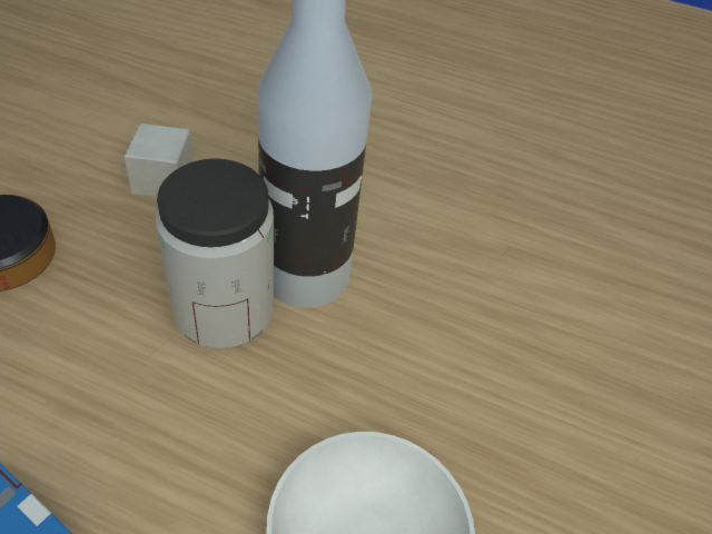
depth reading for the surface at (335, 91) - 0.443 metres
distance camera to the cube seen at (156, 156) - 0.624 metres
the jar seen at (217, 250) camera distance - 0.470 metres
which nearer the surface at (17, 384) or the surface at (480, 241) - The surface at (17, 384)
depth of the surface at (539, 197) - 0.700 metres
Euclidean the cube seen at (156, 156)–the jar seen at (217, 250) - 0.196 metres
